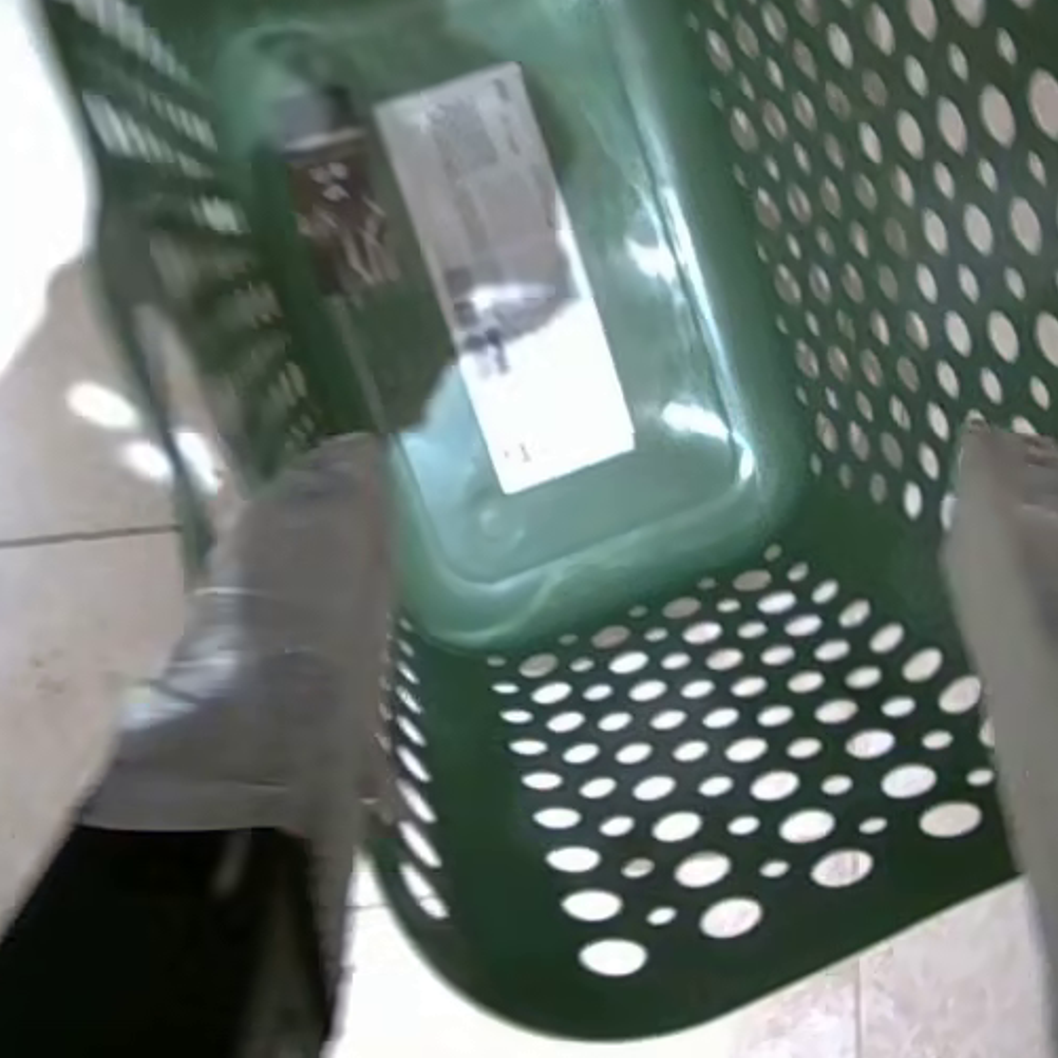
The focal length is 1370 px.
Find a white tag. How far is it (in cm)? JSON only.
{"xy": [457, 129], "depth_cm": 67.8}
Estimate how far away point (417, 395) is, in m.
0.69
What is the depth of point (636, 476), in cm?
71.0
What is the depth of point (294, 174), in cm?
66.4
